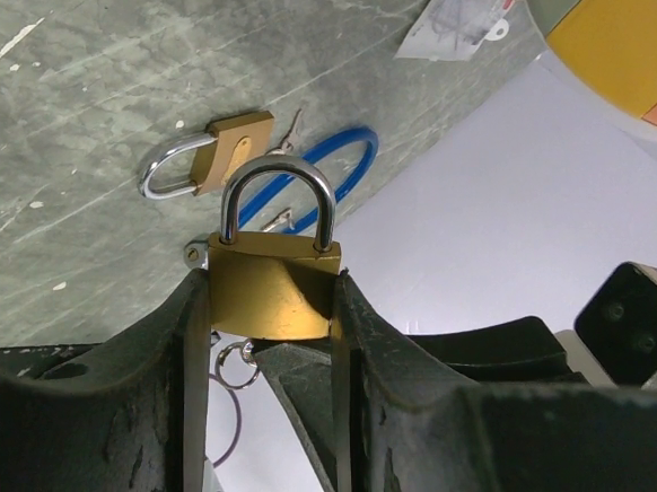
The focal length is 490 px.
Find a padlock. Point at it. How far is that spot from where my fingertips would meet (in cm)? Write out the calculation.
Where the fingertips would meet: pixel (277, 281), depth ~ 14.9 cm
Padlock: pixel (273, 271), depth ~ 13.2 cm
Forward = object depth - fingertip depth = 13.2 - 14.9 = -1.7 cm
Right of the fingertips ~ 0.0 cm
Down from the fingertips ~ -0.5 cm
Straight-line distance = sqrt(forward**2 + right**2 + down**2) = sqrt((-1.7)**2 + 0.0**2 + (-0.5)**2) = 1.8 cm
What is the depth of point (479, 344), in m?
0.186
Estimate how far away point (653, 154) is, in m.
0.741
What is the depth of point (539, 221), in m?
0.763
